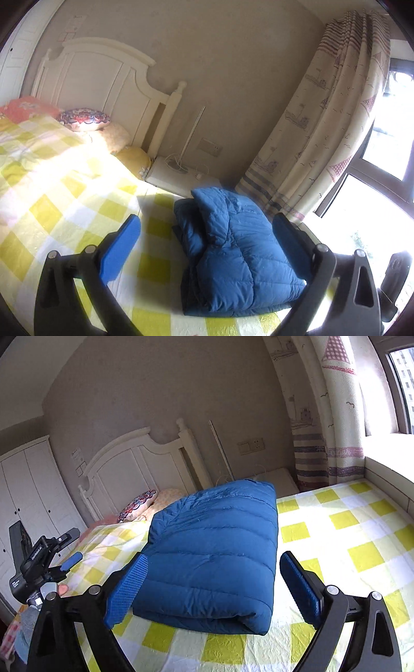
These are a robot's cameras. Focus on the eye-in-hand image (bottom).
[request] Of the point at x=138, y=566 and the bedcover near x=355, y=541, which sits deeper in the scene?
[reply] the bedcover near x=355, y=541
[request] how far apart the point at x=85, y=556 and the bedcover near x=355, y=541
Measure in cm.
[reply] 80.1 centimeters
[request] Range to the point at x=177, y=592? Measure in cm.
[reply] 20.7 centimeters
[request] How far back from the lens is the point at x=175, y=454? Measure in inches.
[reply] 48.0 inches
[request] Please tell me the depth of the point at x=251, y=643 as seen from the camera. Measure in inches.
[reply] 6.8 inches
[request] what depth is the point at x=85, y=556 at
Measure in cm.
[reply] 52.5 centimeters
